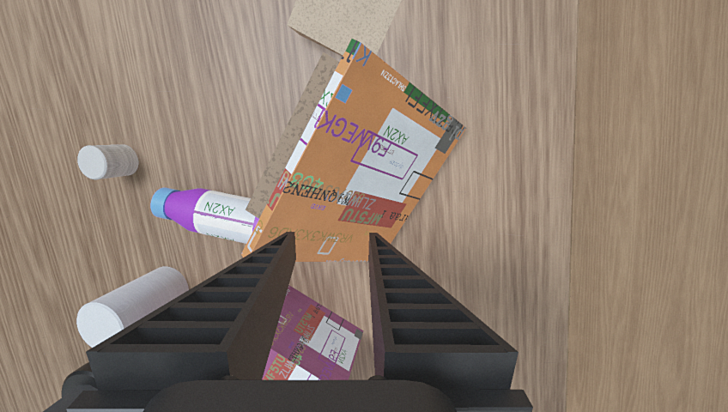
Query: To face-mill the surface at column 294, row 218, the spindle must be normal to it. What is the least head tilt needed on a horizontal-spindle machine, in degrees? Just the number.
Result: 34
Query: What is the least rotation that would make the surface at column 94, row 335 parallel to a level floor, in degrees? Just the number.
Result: 0
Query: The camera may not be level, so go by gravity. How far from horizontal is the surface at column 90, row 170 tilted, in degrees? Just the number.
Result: 0
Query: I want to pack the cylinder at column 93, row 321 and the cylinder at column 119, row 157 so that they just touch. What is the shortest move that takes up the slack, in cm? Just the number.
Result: 10
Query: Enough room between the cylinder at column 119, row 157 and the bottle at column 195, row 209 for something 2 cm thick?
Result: yes
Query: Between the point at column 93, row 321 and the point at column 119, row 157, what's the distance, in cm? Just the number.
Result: 15
